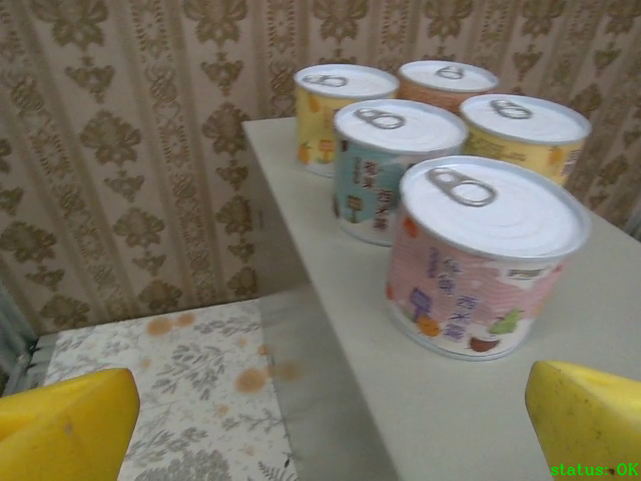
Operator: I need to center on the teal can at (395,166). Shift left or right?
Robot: From what I can see, right.
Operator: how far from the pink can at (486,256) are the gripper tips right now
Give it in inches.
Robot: Something like 3.0 in.
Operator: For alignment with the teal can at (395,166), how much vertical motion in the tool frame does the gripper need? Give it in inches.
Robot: Roughly 0.7 in up.
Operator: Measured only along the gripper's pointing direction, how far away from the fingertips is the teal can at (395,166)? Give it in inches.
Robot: 5.1 in or so.
